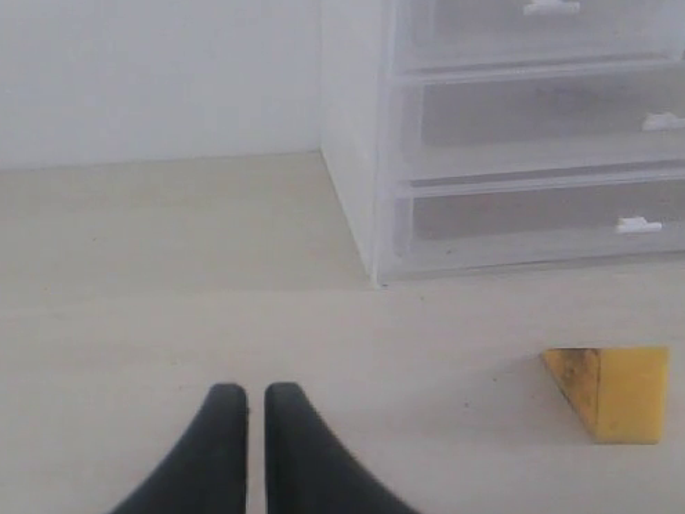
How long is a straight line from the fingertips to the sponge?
Approx. 0.279 m
